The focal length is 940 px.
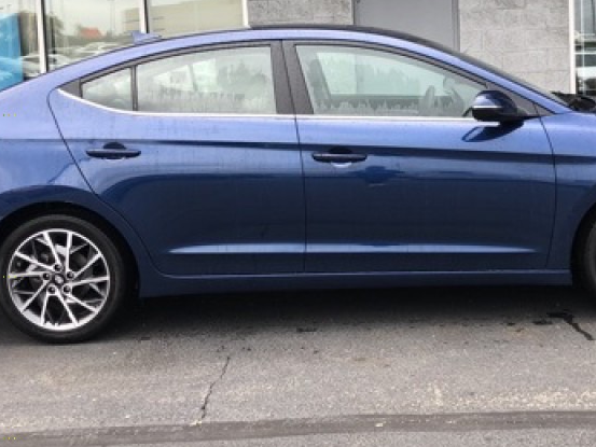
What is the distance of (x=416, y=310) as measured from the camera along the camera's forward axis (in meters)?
5.46

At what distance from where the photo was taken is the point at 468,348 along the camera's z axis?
478 cm

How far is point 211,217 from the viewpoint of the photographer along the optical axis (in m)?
4.90

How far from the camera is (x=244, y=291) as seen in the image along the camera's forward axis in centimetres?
504

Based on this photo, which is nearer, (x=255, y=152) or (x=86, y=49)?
(x=255, y=152)

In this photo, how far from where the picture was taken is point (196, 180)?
15.9ft

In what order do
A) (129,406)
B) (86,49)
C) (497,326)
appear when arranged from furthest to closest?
(86,49) > (497,326) > (129,406)

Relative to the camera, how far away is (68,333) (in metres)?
5.09

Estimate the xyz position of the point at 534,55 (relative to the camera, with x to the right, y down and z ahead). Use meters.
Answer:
(2.48, -1.76, 9.64)

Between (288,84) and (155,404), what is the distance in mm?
1777

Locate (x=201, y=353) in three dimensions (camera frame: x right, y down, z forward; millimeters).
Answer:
(-498, 669, 4934)

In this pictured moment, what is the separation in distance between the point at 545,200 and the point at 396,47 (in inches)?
44.4

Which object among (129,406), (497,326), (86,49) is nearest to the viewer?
(129,406)

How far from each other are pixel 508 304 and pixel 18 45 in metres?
6.81

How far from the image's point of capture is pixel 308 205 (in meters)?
4.85

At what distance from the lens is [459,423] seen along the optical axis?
12.8ft

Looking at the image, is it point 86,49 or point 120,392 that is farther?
point 86,49

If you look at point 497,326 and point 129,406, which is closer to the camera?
point 129,406

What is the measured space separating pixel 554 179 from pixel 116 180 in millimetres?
2250

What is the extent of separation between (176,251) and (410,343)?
131 centimetres

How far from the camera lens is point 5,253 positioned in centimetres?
498

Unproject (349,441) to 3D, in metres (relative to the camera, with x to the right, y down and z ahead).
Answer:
(0.21, 0.86, 3.80)

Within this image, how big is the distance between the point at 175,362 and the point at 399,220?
4.41 feet
